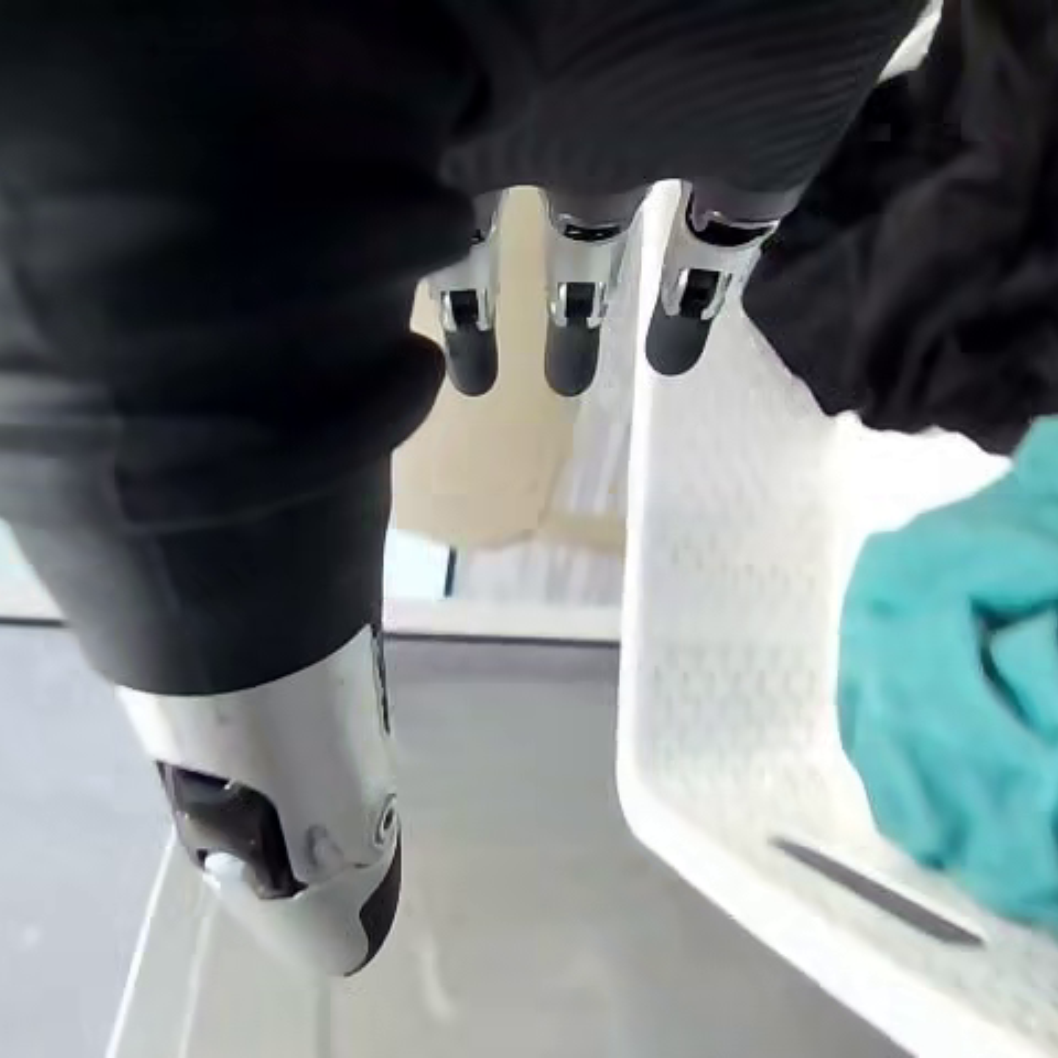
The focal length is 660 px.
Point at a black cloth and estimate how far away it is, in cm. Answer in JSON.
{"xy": [937, 285], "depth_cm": 25.7}
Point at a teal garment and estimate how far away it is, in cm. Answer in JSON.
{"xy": [986, 640], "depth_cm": 21.5}
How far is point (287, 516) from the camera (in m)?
0.06
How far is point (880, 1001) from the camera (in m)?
0.21
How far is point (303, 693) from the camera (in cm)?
7.1
